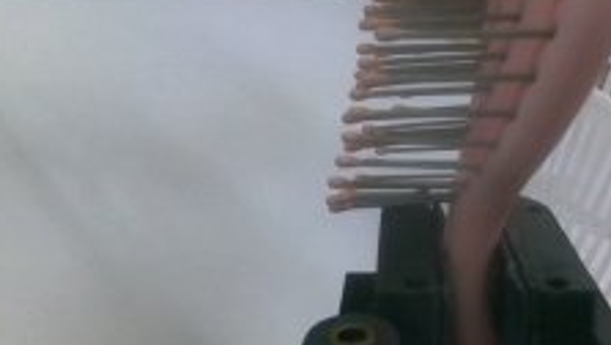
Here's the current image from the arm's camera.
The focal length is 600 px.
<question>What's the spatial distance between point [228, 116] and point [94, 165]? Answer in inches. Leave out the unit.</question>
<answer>3.4</answer>
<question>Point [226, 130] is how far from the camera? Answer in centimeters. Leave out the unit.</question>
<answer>35.0</answer>
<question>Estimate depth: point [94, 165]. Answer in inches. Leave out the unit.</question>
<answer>12.1</answer>
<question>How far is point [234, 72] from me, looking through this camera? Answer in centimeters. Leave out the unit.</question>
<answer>41.7</answer>
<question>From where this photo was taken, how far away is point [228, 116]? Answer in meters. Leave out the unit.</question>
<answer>0.364</answer>
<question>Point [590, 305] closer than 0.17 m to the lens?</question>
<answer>Yes.</answer>
